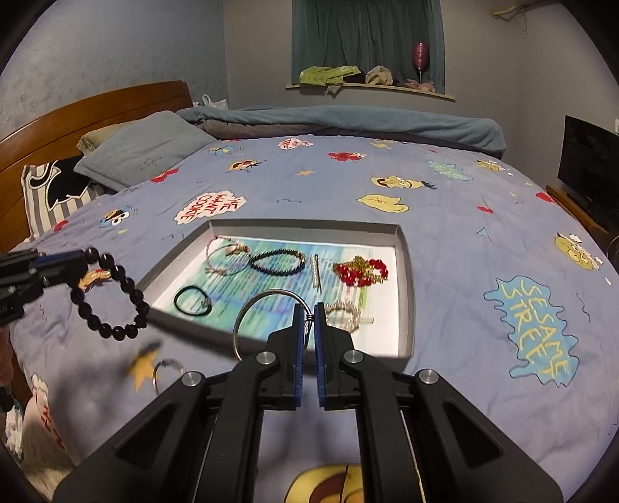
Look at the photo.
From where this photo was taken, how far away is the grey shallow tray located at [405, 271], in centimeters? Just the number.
23.0
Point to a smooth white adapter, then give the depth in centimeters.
not visible
